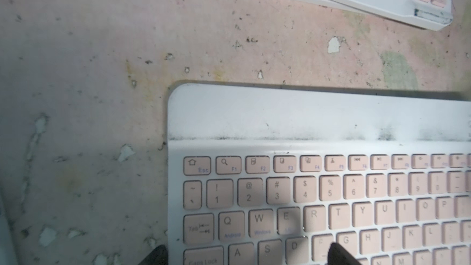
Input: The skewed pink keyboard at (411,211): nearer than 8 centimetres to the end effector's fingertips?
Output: no
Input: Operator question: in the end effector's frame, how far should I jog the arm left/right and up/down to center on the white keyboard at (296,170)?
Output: It's 2.6 centimetres to the right and 2.6 centimetres up.
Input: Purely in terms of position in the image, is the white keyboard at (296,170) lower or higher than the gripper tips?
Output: The white keyboard at (296,170) is higher in the image.
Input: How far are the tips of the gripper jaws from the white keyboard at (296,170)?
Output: Around 4.3 centimetres, I'd say.
